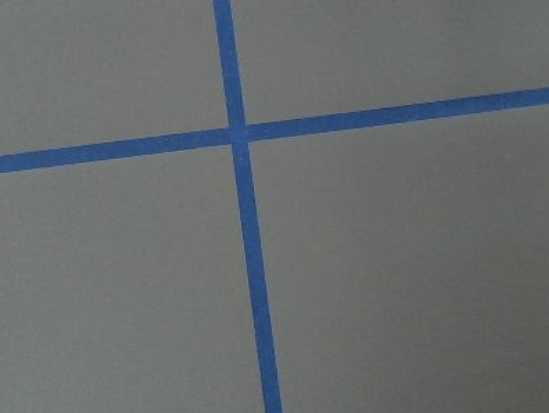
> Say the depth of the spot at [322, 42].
37.5 cm from the camera.
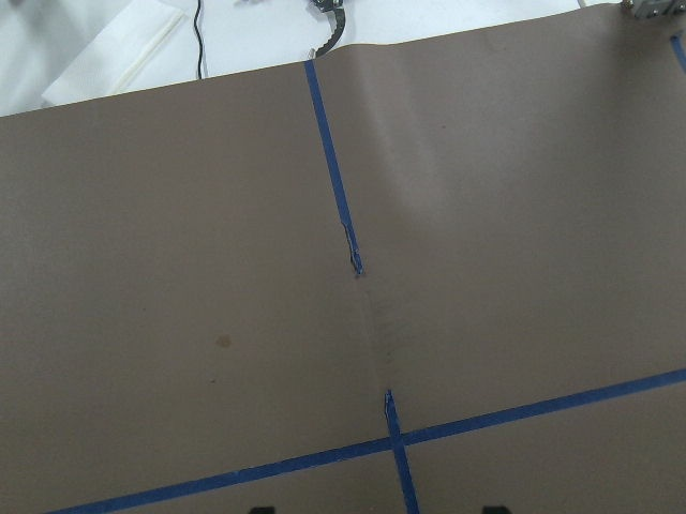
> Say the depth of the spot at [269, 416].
42.5 cm from the camera.
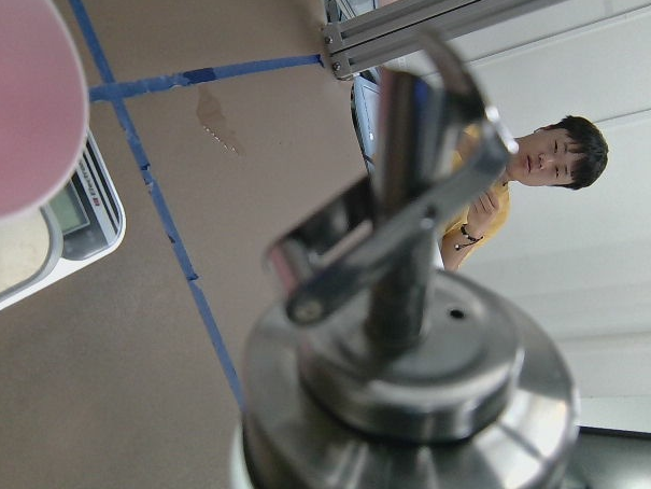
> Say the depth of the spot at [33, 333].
23.3 cm from the camera.
